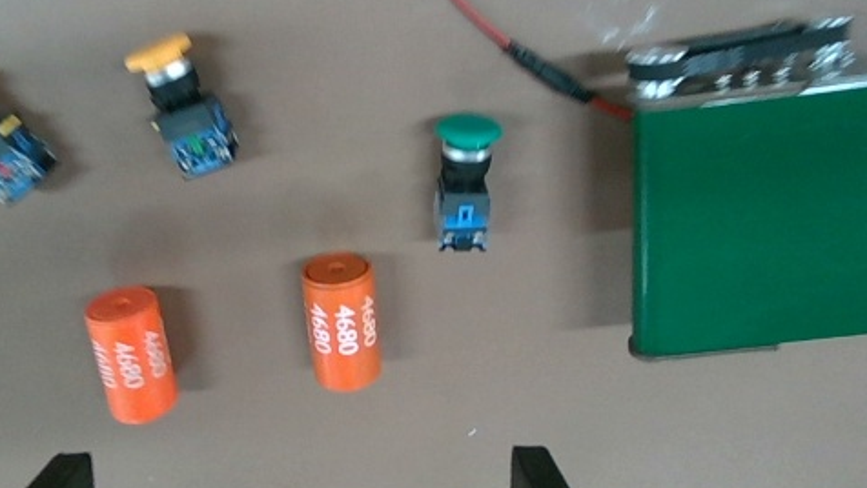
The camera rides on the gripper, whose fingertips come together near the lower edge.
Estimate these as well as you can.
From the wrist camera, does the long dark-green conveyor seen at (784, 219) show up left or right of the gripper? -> right
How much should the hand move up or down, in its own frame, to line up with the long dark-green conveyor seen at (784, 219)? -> 3.3 cm up
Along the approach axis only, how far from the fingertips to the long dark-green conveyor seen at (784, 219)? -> 21.5 cm
